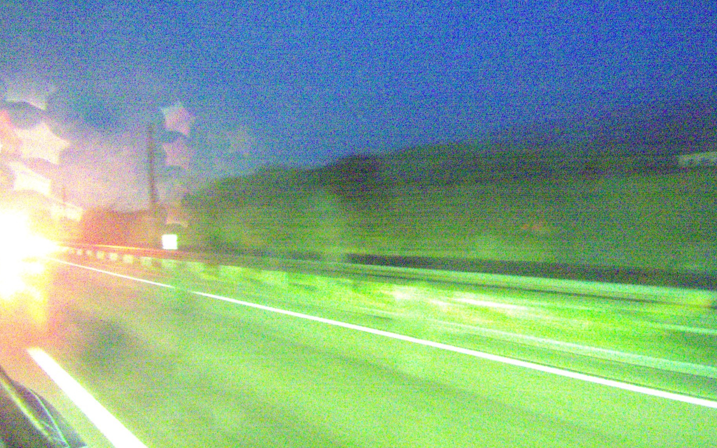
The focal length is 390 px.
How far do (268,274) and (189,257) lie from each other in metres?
4.15

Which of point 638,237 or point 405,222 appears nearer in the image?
point 638,237

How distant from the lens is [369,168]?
830cm

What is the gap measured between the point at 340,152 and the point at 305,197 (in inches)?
60.4

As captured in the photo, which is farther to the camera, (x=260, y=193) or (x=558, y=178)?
(x=260, y=193)

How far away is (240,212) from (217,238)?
167cm

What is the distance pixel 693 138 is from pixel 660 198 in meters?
0.81

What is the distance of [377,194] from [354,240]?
1.23m

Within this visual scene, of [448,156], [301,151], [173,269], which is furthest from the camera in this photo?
[173,269]

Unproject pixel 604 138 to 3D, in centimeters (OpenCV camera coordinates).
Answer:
(356, -120, 563)

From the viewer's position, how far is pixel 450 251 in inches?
282

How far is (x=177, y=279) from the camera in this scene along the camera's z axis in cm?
1183

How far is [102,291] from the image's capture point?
9.60 m

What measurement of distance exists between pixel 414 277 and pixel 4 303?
8550 millimetres

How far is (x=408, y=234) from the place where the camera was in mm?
7767

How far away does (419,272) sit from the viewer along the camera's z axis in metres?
6.56

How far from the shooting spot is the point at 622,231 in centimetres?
547

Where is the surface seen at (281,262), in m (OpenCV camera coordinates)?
(-1.77, 0.86, 8.76)

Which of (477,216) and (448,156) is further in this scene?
(448,156)

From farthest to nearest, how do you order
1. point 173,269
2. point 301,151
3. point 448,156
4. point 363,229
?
point 173,269
point 301,151
point 363,229
point 448,156

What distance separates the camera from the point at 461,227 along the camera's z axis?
23.1ft

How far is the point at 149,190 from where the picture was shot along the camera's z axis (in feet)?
89.5

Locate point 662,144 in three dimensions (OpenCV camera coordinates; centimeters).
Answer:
(409, -104, 522)
